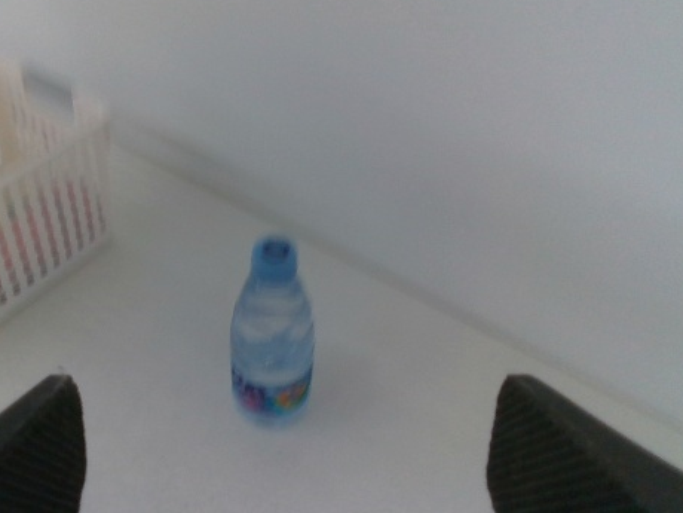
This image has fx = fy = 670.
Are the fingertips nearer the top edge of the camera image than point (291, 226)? No.
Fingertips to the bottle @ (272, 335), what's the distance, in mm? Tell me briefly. Around 354 mm, I'd say.
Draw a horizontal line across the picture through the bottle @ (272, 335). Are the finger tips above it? No.
